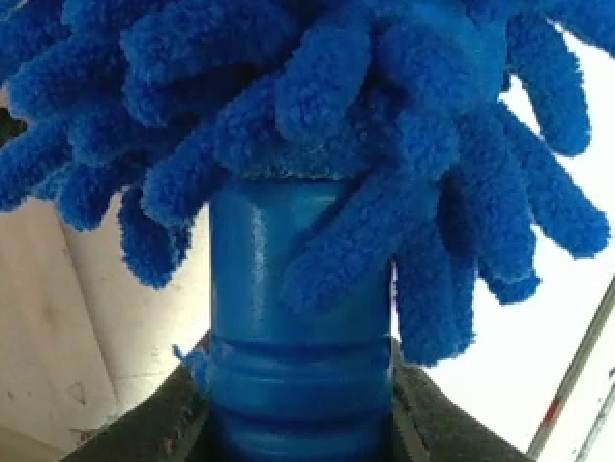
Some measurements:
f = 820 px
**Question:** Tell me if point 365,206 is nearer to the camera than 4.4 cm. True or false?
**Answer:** False

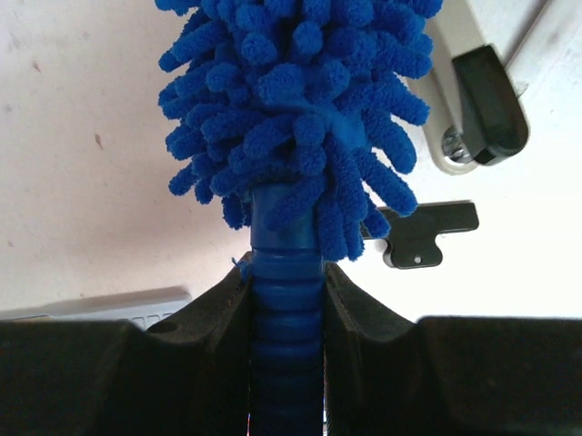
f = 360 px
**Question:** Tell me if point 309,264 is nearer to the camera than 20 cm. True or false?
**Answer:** True

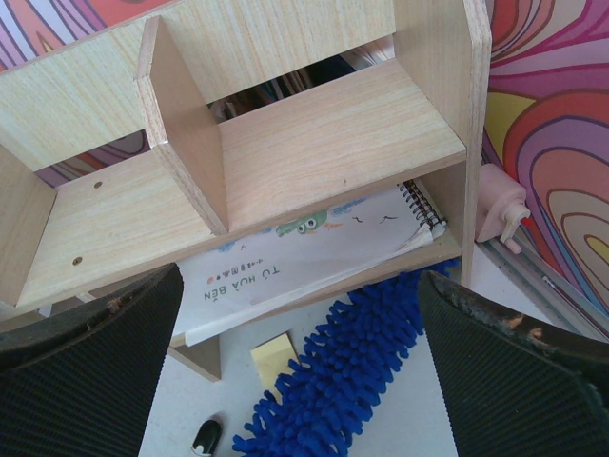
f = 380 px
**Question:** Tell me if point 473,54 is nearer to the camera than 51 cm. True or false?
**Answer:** True

